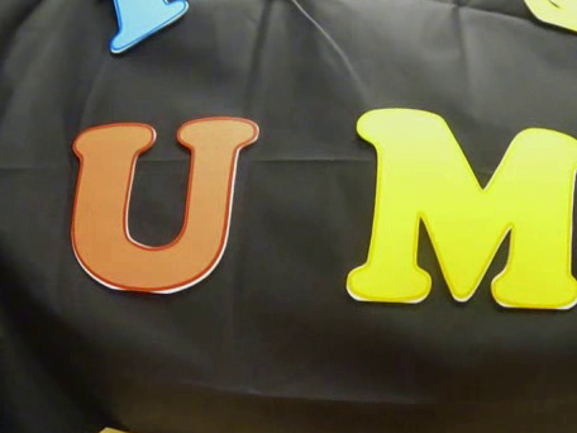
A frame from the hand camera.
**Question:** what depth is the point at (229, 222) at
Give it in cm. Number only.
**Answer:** 57.9

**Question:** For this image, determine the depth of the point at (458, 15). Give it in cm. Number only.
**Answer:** 57.7

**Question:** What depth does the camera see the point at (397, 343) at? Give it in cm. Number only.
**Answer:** 50.7

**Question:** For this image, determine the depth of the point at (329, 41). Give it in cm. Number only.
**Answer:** 59.9

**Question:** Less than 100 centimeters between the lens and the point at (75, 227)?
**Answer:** yes

